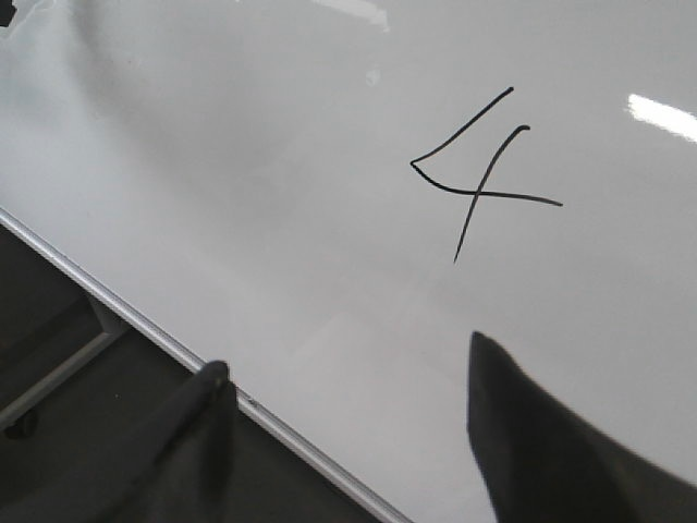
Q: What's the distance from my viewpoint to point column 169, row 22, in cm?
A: 46.3 centimetres
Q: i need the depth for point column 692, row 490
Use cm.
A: 6.5 centimetres
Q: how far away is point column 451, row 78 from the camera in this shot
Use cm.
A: 34.9 centimetres
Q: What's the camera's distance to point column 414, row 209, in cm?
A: 37.6 centimetres
